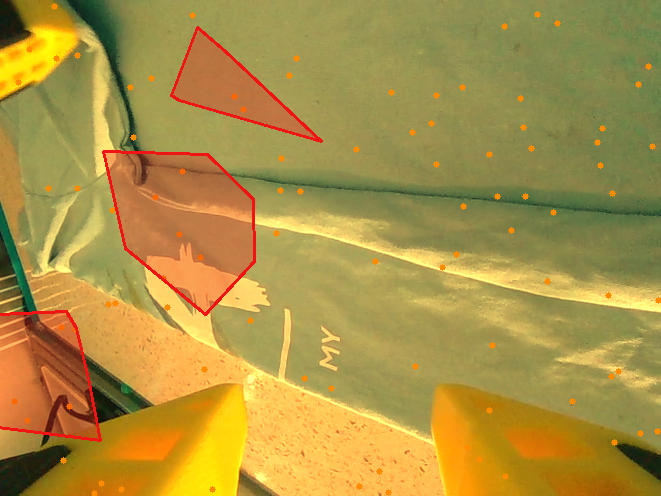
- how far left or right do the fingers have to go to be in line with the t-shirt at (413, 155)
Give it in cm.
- Right by 3.1 cm
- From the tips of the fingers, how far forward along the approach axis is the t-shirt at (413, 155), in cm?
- 9.6 cm
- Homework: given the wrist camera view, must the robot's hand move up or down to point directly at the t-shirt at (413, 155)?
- Up
